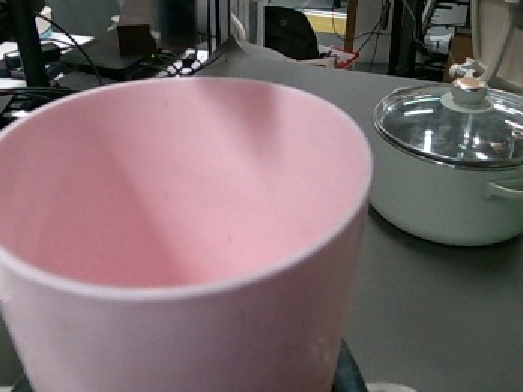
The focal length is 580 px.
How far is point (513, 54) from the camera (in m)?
1.514
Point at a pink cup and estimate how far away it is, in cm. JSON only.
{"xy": [167, 226], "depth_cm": 14.7}
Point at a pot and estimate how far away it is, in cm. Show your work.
Pixel: (465, 149)
Edge pixels: (437, 240), (478, 80)
Size in pixels = √((478 − 437)² + (240 − 80)²) = 165 px
Real size ≈ 21.5 cm
Depth = focal length × real size / size in pixels = 580 × 21.5 / 165 = 75.6 cm
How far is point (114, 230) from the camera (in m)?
0.140
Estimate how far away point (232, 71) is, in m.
1.288
